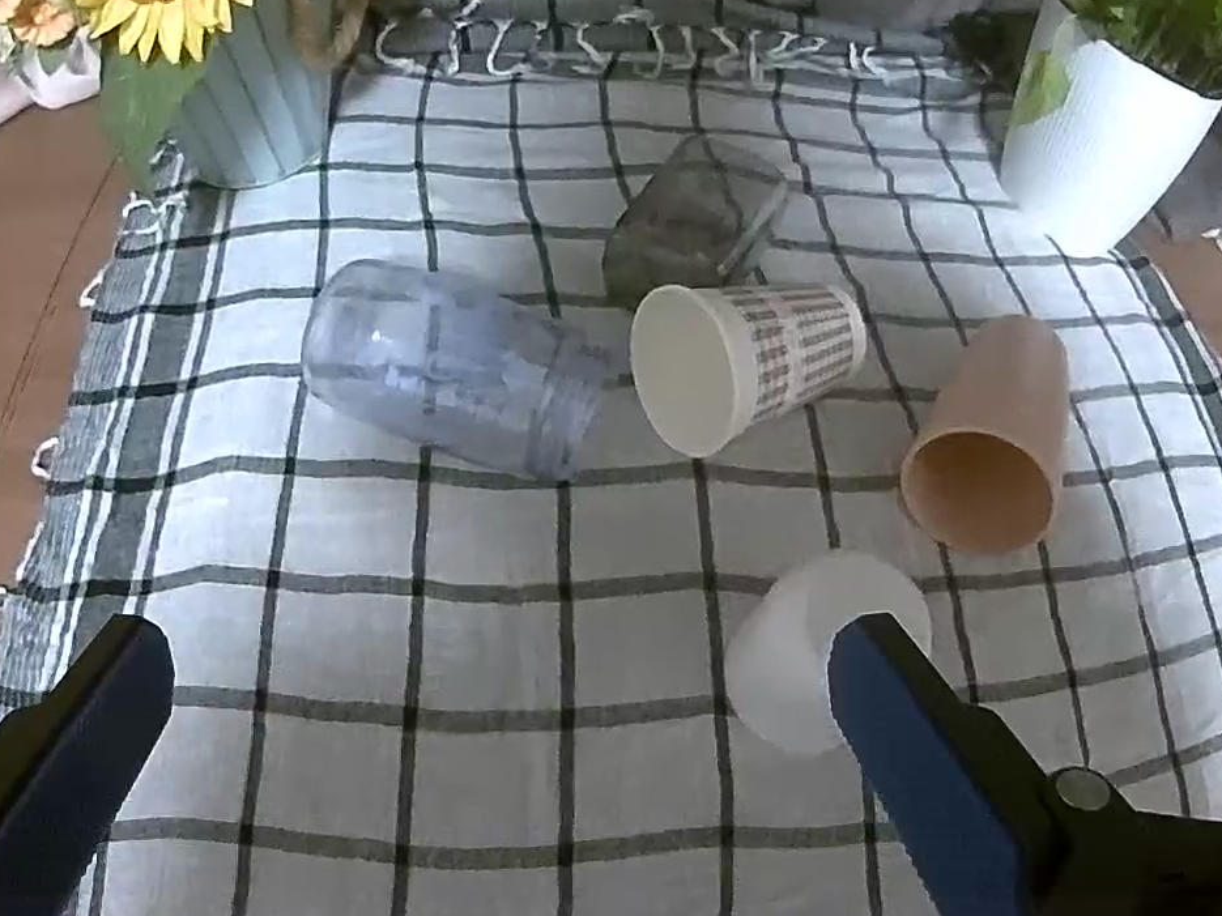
Query: Toward which side of the frame must the patterned paper cup located at column 731, row 358 be moved to get to the white ribbed plant pot located at column 1086, row 169? Say left or right.
Result: right
Query: Is the patterned paper cup located at column 731, row 358 wider than a width of 40mm?
Result: yes
Query: Which horizontal direction should the pink paper cup located at column 984, row 458 be moved so that it is in the centre of the image, not off to one side?
Result: left
Query: For a robot that picked up the patterned paper cup located at column 731, row 358, which way would it carry it to reach the cloth located at column 455, row 842, left or right in the frame?
Result: left
Query: Toward the white ribbed plant pot located at column 1086, row 169: does the cloth located at column 455, row 842 go closer to the camera or farther from the camera?
Result: farther
